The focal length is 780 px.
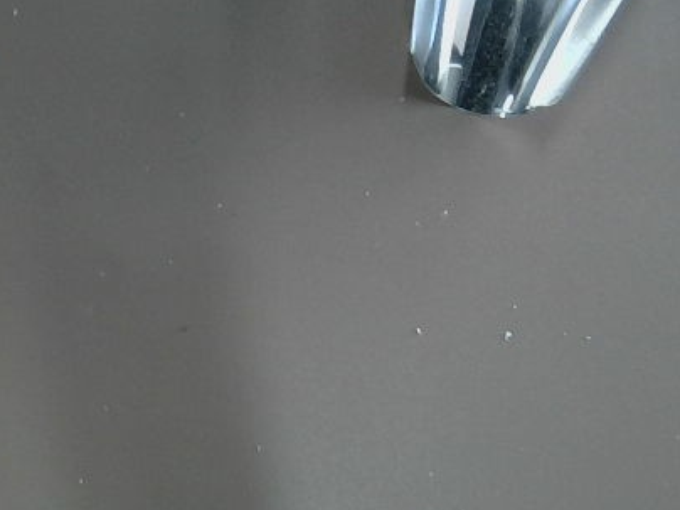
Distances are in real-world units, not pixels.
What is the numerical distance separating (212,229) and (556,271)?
0.512ft

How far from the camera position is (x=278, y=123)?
0.34 m

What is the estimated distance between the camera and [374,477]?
14.16 inches

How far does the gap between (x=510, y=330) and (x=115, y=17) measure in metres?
0.23

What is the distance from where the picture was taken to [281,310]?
0.35 metres

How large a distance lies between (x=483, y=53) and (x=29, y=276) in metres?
0.22

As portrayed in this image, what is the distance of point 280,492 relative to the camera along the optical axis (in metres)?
0.36

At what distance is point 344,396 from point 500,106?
5.76 inches

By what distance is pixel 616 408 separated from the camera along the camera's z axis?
35.8cm

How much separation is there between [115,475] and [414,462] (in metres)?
0.14

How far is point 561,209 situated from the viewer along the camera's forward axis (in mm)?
350

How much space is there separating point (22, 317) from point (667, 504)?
308mm

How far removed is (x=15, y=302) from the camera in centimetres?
35.1

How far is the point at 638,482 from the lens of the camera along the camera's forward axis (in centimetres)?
36.1

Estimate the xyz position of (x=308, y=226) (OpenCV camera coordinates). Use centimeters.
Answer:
(-1.4, -1.3, 34.9)

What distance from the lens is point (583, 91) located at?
0.35 meters

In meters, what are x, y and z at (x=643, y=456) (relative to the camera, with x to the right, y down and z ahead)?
(0.140, 0.093, 0.360)

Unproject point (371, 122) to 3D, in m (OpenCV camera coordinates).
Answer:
(0.014, -0.059, 0.346)
